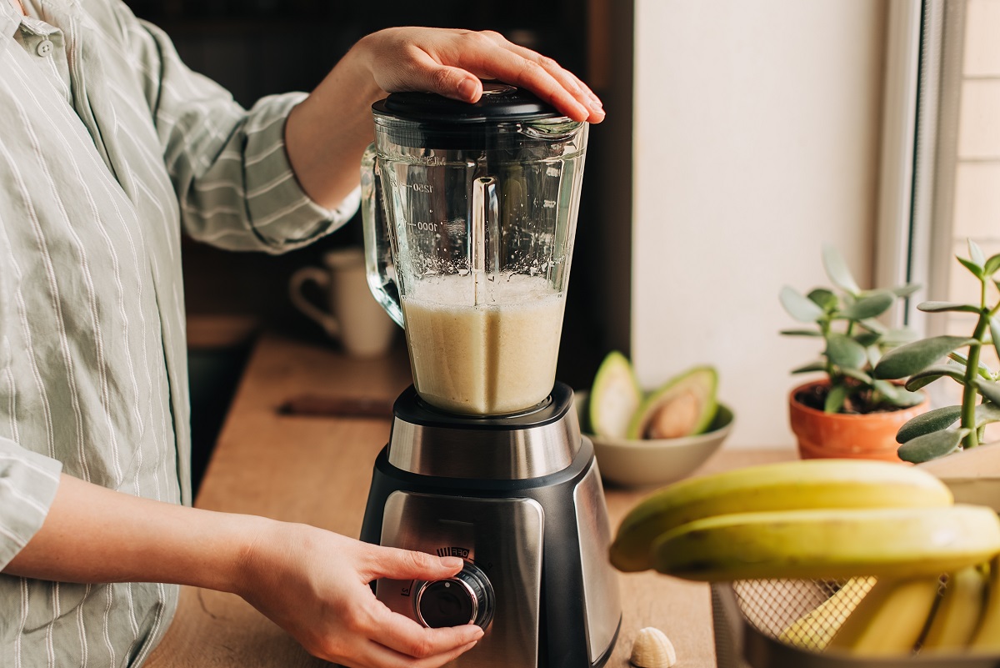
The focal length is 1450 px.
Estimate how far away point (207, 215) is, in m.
1.30
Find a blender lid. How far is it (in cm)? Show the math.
Pixel: (466, 111)
Edge pixels: (372, 107), (562, 115)
Size in the image = √((562 − 372)² + (115 − 107)²) = 190 px
True size ≈ 12.6 cm
Depth = focal length × true size / size in the image = 1450 × 12.6 / 190 = 96.2 cm
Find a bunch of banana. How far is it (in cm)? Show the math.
Pixel: (796, 519)
Edge pixels: (619, 531), (994, 516)
Size in the image = √((994 − 619)² + (531 − 516)²) = 375 px
True size ≈ 20.6 cm
Depth = focal length × true size / size in the image = 1450 × 20.6 / 375 = 79.7 cm
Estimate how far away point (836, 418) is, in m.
1.21
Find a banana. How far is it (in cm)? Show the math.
Pixel: (772, 495)
Edge pixels: (622, 522), (943, 483)
Size in the image = √((943 − 622)² + (522 − 483)²) = 323 px
True size ≈ 18.1 cm
Depth = focal length × true size / size in the image = 1450 × 18.1 / 323 = 81.3 cm
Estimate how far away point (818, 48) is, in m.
1.35
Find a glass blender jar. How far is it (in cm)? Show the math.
Pixel: (475, 241)
Edge pixels: (484, 82), (484, 412)
Size in the image = 412 − 82 = 330 px
True size ≈ 23.5 cm
Depth = focal length × true size / size in the image = 1450 × 23.5 / 330 = 103.3 cm
